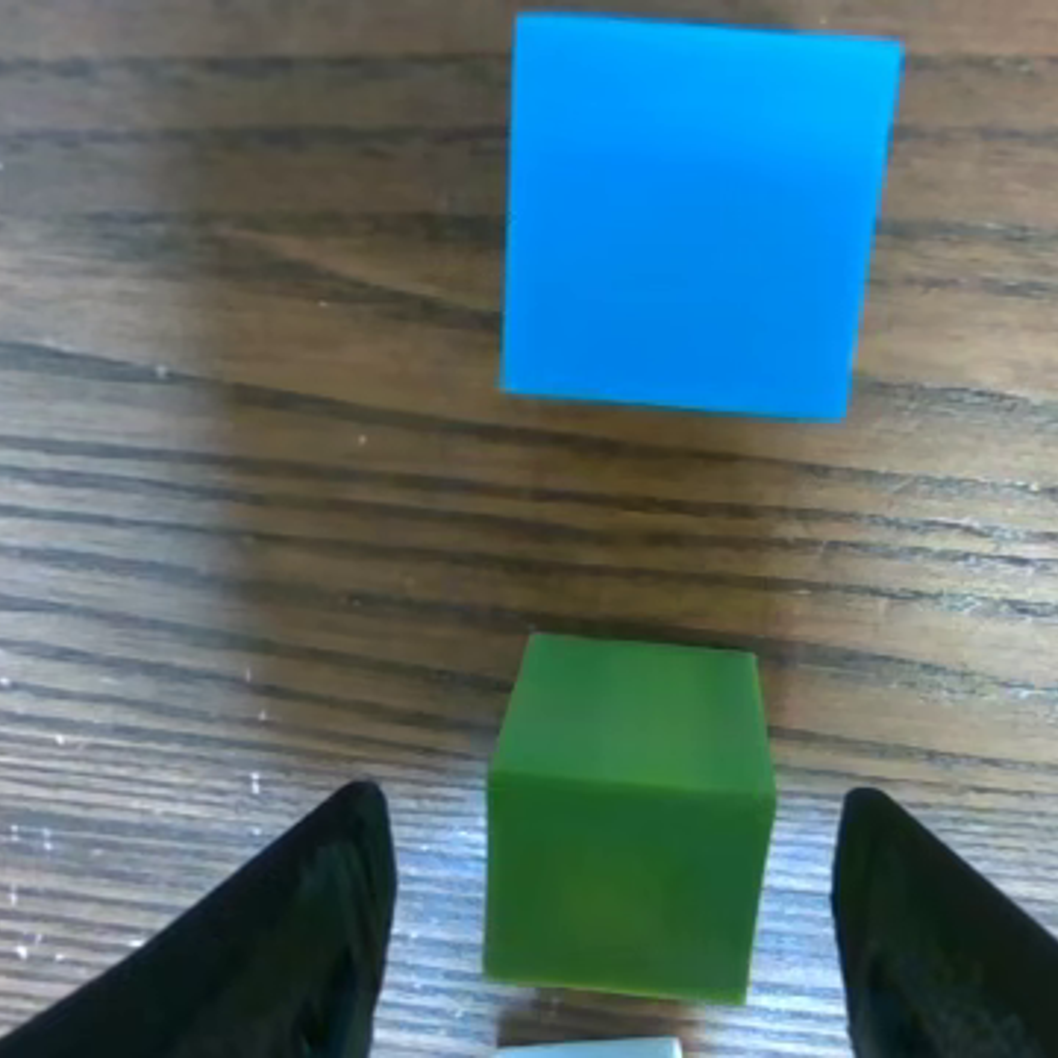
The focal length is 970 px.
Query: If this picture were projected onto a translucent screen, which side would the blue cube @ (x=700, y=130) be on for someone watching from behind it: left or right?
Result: left
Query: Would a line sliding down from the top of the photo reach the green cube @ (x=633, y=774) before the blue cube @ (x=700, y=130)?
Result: no
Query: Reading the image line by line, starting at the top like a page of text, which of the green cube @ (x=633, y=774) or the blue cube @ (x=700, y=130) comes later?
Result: the green cube
